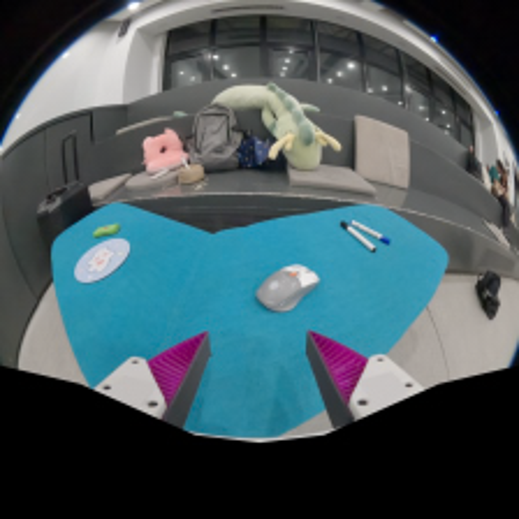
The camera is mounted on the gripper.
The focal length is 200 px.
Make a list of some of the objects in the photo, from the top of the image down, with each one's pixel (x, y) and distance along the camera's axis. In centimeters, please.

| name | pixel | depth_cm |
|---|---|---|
| green dragon plush toy | [300, 140] | 88.4 |
| gray backpack | [214, 142] | 103.3 |
| pink plush pillow | [161, 151] | 111.4 |
| gray cushion | [383, 151] | 104.8 |
| dark blue bag | [253, 154] | 107.6 |
| black bag | [269, 165] | 121.3 |
| gray cushion | [332, 177] | 95.8 |
| gray cushion | [142, 181] | 95.8 |
| gray cushion | [100, 191] | 92.5 |
| green object | [100, 232] | 52.8 |
| round light blue coaster | [107, 256] | 44.3 |
| gray computer mouse | [288, 286] | 34.2 |

